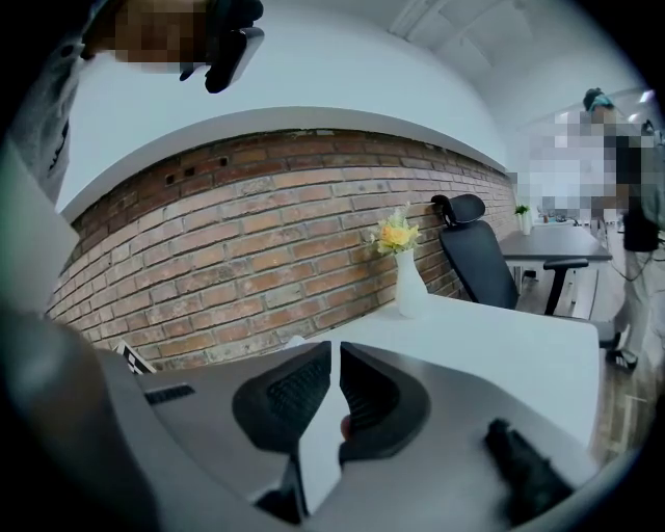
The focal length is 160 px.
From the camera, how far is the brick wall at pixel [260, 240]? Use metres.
0.439
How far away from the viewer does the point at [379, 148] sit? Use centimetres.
57.3
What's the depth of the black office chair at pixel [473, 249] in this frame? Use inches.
21.2
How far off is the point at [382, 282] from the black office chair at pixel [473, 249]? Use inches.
16.8
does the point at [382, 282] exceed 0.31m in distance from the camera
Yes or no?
Yes
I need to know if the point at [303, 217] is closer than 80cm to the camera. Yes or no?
Yes
